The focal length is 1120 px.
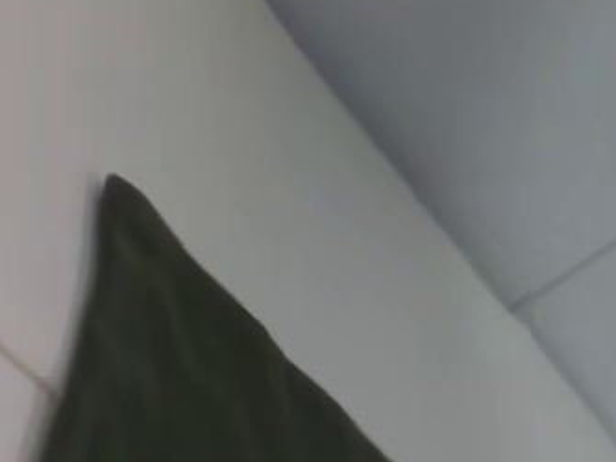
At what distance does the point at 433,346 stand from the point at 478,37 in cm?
29.7

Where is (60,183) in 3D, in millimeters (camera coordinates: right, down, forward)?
(-82, -15, 385)

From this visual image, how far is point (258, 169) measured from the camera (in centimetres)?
58.1

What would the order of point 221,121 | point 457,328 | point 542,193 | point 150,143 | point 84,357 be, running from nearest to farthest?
point 84,357
point 150,143
point 221,121
point 457,328
point 542,193

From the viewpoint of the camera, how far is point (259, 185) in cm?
56.7

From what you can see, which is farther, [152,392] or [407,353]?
[407,353]

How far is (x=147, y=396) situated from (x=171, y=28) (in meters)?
0.299

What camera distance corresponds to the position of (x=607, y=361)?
3.250 ft

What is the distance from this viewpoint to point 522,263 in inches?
37.47

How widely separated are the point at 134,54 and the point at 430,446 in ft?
0.765

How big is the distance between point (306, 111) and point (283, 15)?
134 millimetres

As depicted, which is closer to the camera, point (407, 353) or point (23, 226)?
point (23, 226)

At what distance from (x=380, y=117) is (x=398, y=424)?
40.7cm

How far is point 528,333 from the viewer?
97.5 cm

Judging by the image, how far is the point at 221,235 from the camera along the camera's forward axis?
1.577 ft

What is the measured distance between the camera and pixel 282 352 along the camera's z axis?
1.474 feet

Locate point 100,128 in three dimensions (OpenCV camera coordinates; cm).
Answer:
(-7.8, -3.9, 44.1)

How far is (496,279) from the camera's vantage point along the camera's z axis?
0.957 metres

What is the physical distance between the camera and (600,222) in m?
0.933

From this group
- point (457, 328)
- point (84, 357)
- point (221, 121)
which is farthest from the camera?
point (457, 328)

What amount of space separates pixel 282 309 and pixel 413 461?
9.7 cm

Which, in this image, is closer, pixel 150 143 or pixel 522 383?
pixel 150 143

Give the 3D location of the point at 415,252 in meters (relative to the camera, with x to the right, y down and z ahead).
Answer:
(0.074, 0.015, 0.780)
